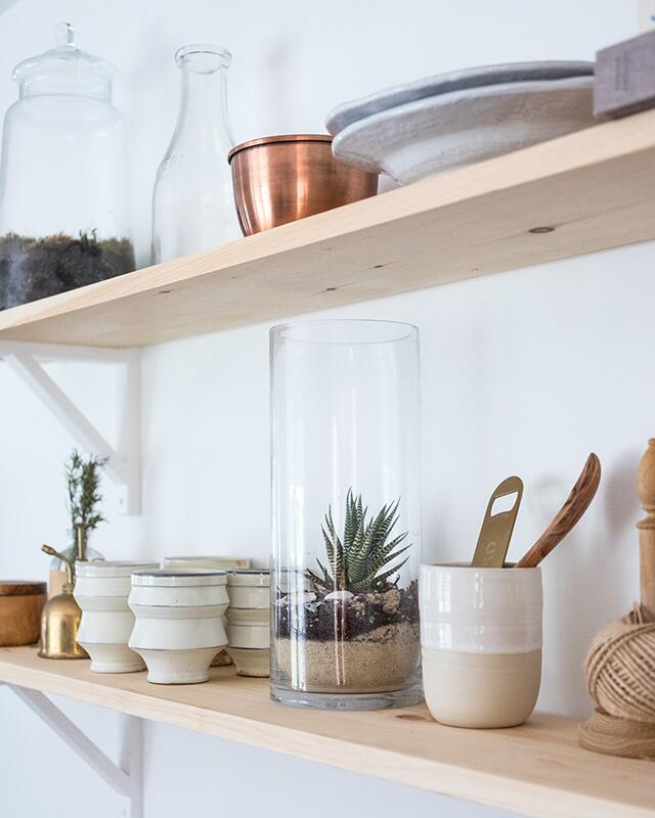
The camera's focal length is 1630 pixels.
Input: So how far away from us is the stacked ceramic cup located at 178,623 in this picture? Roughly is fine. Don't use digits.
Output: One hundred thirty centimetres.
Input: So how far away from us is the copper bowl located at 292,180 in this picture? Roughly is fine. Don't use digits.
Output: One hundred twenty-three centimetres.
Input: So how far away from us is the spot at 358,394 in this picture? Roughly is fine. Don't use digits.
Output: One hundred twenty-three centimetres.
Input: So how far away from us is the white glazed ceramic pot located at 480,643 in this picture? Roughly is fine. Don't use digits.
Output: One hundred eleven centimetres.
Input: So how far away from us is the glass cylinder vase in this picture? Roughly is fine. Don't use digits.
Output: One hundred twenty-one centimetres.
